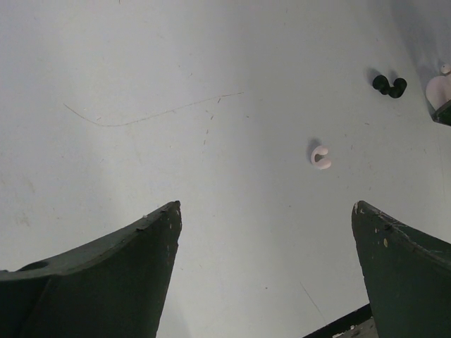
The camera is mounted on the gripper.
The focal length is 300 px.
From the viewpoint of this photo, the white earbud near (323, 163) is 14.5 inches away.
I need to move sideways to line up with the white earbud near (323, 163), and the move is 2.7 inches right.
